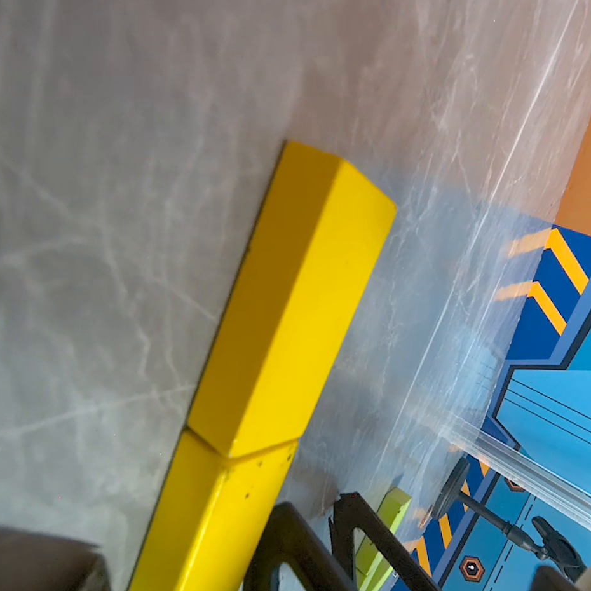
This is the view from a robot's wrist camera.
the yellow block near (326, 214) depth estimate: 7.9 cm
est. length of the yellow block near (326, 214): 5.9 cm
